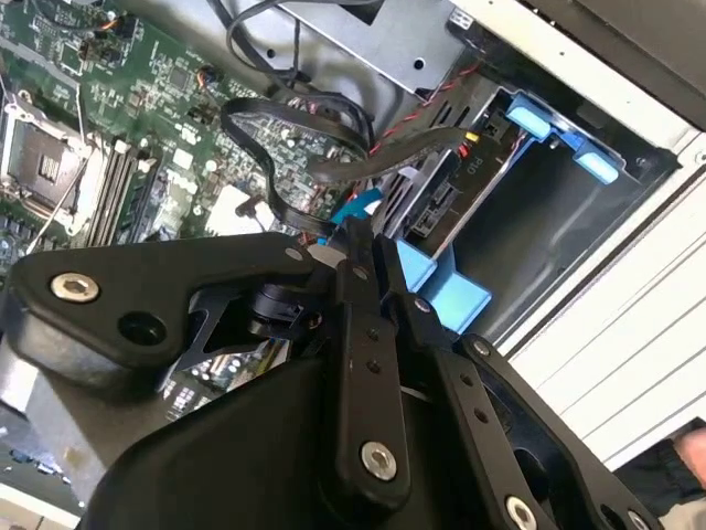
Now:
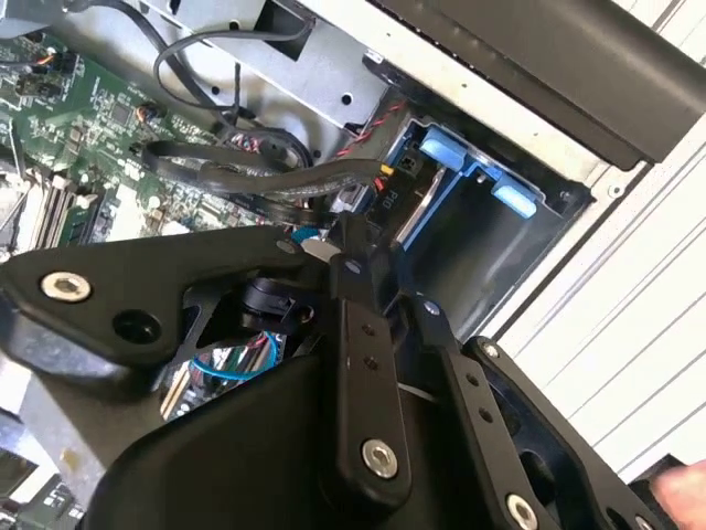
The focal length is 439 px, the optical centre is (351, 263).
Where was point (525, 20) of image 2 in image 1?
out of view
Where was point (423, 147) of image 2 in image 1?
[510, 114]
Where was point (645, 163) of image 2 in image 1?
out of view
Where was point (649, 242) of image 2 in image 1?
[702, 208]
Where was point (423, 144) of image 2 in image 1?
[510, 111]
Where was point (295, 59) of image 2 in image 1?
[369, 23]
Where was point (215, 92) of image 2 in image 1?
[271, 55]
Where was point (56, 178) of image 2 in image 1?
[119, 142]
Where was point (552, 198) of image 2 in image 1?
[632, 164]
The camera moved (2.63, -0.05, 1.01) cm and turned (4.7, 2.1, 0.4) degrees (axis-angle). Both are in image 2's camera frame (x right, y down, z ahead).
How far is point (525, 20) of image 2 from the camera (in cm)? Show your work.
In image 1: out of view, so can't triangulate
Depth ~ 12.7 cm
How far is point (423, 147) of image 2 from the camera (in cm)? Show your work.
In image 1: (510, 114)
Lens distortion: small
Corrected for the turn = (510, 114) rotated by (-4.7, -2.1, -0.4) degrees = (488, 154)
Disparity in x = 488 - 423 = 65 px
Pixels from centre = 488 - 351 = 137 px
Depth = (focal length * move right - pixels from centre * move ahead) / disparity = (439 * 2.63 - 137 * 1.01) / 65 = (1154.57 - 138.37) / 65 = 1016.2 / 65 = 15.6 cm
